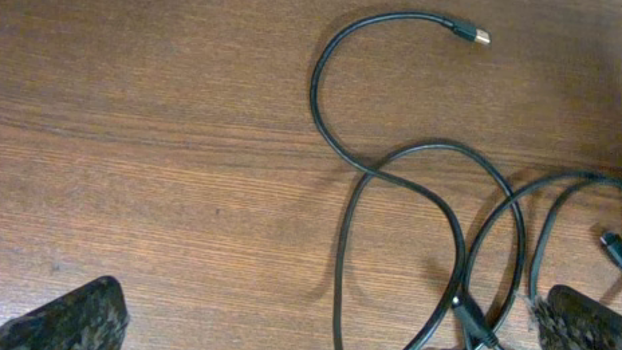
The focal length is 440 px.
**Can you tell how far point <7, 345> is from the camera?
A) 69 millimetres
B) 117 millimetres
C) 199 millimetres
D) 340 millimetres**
A

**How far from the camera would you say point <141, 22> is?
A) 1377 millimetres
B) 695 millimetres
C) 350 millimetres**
C

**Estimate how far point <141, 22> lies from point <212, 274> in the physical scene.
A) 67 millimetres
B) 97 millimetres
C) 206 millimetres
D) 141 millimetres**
C

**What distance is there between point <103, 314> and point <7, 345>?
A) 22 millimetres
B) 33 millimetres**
A

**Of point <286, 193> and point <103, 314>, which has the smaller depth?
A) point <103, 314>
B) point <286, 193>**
A

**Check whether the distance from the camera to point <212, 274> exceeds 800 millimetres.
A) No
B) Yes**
A

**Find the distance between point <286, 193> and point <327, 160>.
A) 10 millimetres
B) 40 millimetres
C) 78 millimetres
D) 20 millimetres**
B

